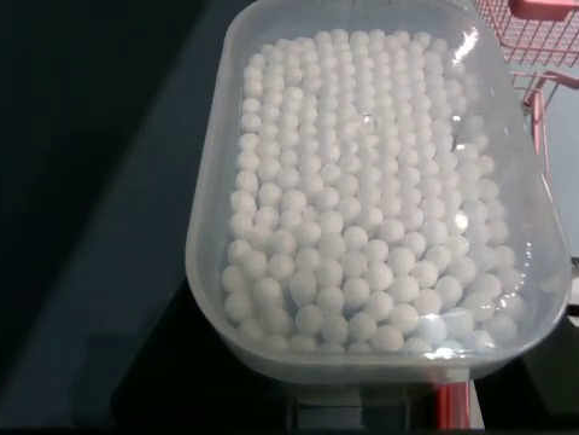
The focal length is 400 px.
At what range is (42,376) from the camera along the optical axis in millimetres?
148

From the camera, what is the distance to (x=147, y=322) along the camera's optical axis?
0.16 metres

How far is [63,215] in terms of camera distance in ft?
0.59

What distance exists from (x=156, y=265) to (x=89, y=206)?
43 millimetres

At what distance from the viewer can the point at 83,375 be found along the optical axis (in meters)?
0.15

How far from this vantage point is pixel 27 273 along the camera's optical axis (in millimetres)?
167

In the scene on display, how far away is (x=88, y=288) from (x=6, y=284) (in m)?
0.03

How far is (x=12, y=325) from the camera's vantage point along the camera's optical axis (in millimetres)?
157

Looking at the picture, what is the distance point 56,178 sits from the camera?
0.19 metres

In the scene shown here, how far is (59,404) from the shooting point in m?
0.14

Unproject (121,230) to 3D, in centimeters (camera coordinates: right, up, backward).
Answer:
(-7.2, -0.6, -17.8)

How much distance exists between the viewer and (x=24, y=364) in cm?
15.0

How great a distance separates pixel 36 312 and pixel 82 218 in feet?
0.14

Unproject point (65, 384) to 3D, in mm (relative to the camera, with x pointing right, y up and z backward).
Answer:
(-79, -60, -147)

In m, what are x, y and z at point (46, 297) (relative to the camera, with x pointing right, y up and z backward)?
(-0.095, -0.031, -0.162)
